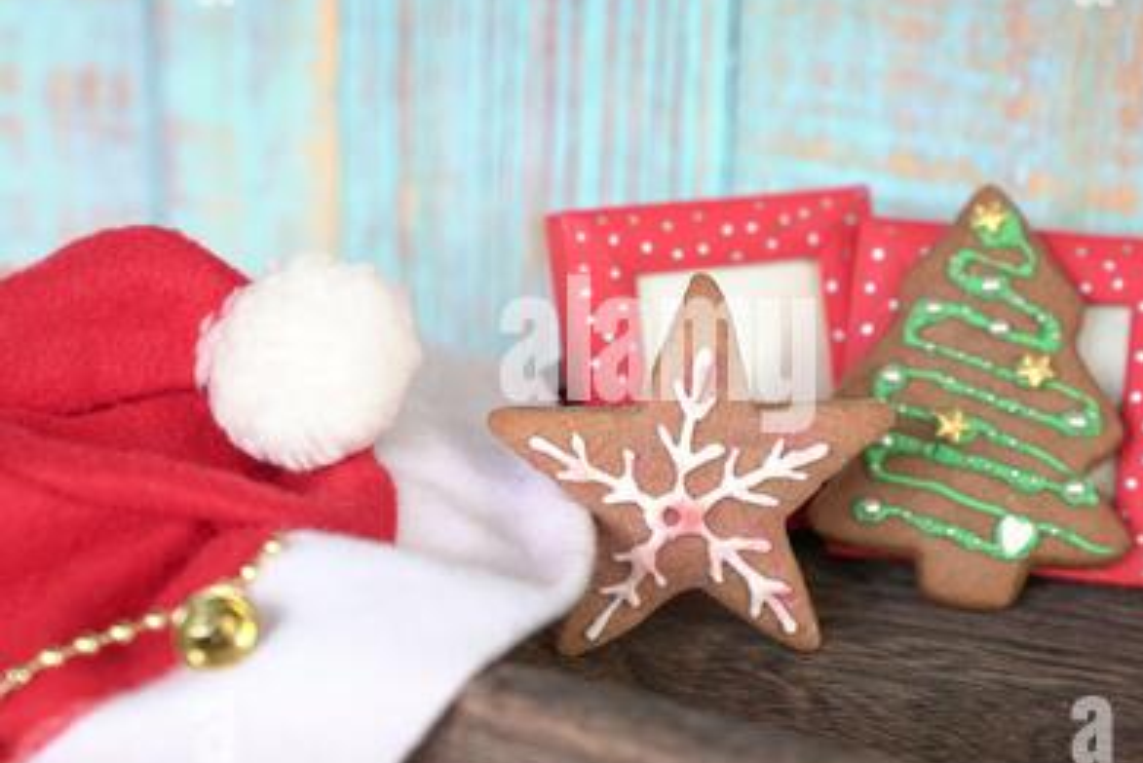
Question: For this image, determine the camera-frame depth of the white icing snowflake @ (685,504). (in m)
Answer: 0.703 metres.

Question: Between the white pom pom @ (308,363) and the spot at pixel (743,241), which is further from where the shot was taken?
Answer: Probably the spot at pixel (743,241).

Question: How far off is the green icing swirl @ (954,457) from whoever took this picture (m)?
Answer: It's 0.746 metres away.

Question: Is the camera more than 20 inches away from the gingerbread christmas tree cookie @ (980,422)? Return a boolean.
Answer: true

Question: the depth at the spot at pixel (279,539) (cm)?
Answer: Looks like 64.1 centimetres.

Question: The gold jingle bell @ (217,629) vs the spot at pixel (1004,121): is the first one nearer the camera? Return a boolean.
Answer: true

